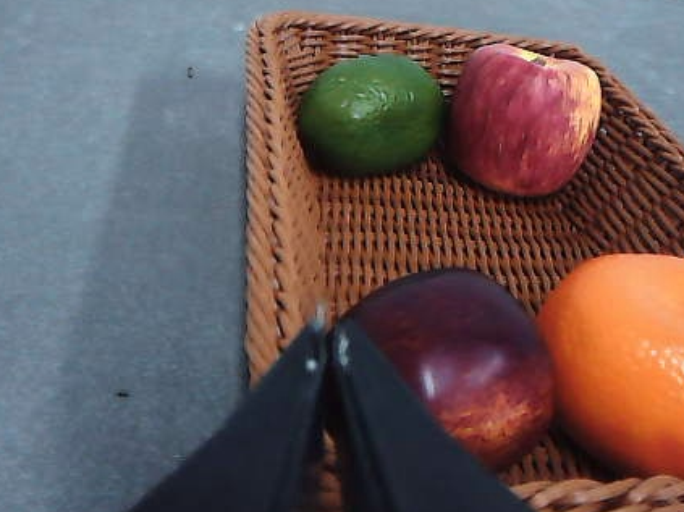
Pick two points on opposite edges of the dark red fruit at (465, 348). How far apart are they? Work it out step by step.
Real size ≈ 5.8 cm
Edge pixels: (402, 280), (544, 434)
Apparent size = sqrt((544 - 402)^2 + (434 - 280)^2) = 209 px
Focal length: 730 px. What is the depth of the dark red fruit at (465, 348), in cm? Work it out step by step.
Distance from the camera = focal length * real size / apparent size = 730 * 5.8 / 209 = 20.3 cm
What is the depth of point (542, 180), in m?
0.349
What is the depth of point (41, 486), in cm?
21.9
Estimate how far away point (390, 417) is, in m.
0.093
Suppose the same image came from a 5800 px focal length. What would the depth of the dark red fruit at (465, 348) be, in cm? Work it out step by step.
Distance from the camera = focal length * real size / apparent size = 5800 * 5.8 / 209 = 161.0 cm
